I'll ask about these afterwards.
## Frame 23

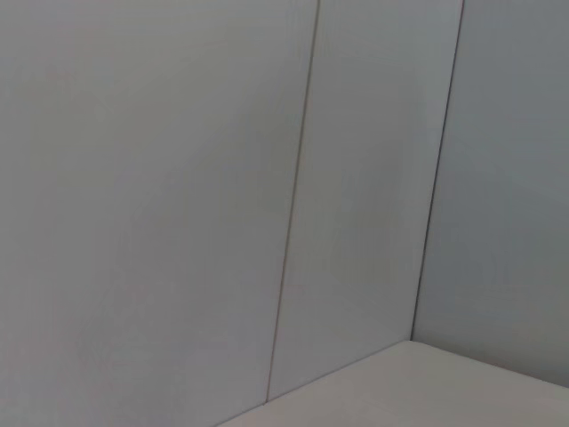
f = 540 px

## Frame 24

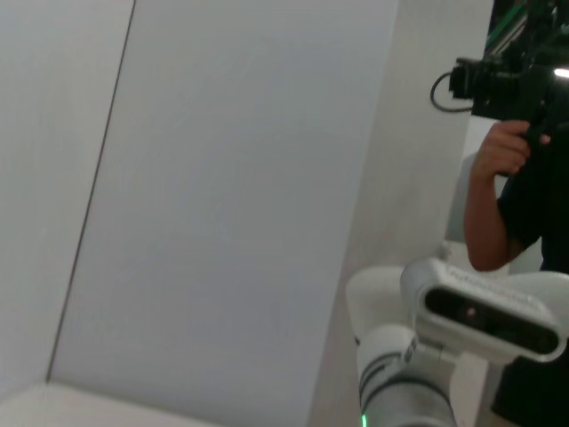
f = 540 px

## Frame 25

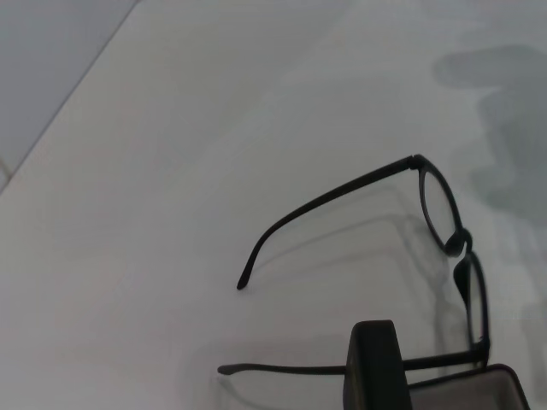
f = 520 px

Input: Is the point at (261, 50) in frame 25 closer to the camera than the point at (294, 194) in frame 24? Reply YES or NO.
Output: YES
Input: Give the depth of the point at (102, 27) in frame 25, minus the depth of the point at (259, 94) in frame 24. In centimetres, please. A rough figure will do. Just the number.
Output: -17
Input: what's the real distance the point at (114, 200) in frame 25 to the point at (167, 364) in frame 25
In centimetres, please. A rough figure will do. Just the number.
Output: 17
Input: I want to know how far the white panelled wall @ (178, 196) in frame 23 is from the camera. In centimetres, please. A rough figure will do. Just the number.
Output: 42
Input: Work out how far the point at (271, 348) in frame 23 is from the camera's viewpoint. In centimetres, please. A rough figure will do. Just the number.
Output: 56
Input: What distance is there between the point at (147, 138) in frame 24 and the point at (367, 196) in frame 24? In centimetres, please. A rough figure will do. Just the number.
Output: 89
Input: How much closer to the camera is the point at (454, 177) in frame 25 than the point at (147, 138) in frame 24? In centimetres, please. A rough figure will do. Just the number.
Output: 39
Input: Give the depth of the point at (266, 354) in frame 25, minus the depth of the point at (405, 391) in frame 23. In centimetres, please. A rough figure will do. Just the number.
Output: -35
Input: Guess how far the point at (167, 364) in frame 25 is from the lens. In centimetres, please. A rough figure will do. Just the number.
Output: 32
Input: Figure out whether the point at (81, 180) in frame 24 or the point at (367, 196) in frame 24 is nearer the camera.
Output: point at (81, 180) in frame 24
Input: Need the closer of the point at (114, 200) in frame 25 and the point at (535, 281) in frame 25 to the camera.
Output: point at (535, 281) in frame 25
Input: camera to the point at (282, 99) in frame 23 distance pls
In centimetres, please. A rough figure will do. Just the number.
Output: 50
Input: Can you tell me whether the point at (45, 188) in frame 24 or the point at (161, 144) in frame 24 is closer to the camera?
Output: point at (45, 188) in frame 24
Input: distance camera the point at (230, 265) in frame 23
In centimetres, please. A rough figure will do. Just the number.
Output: 48
